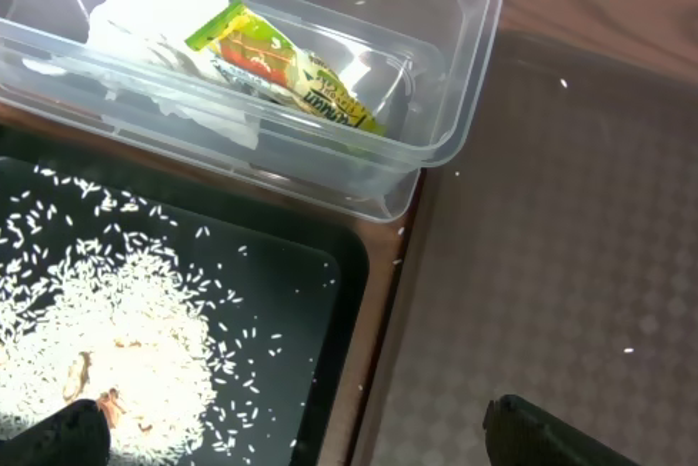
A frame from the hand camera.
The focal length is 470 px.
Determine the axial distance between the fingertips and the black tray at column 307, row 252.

~0.209m

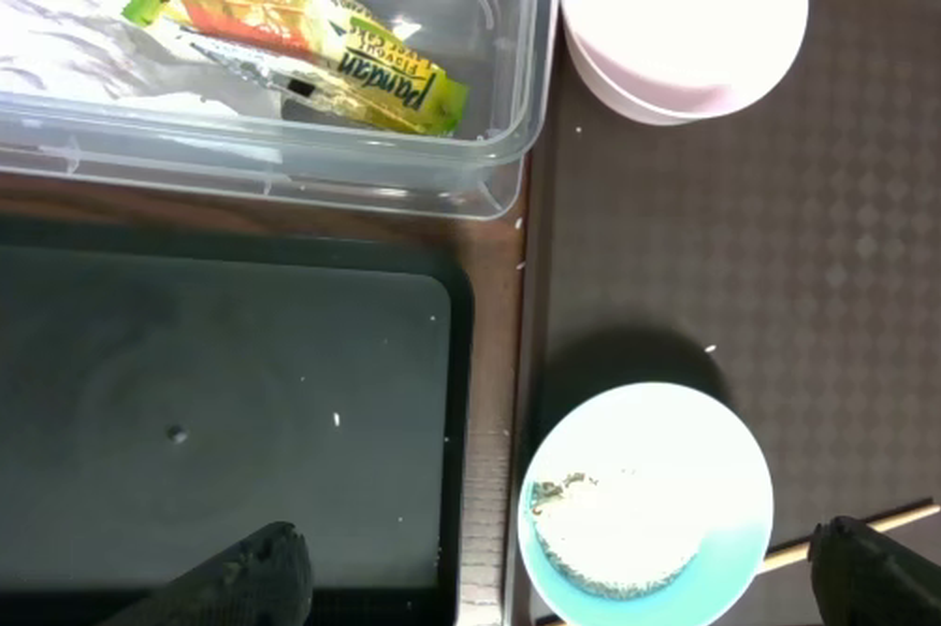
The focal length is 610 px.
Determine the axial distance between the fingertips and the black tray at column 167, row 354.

~0.180m

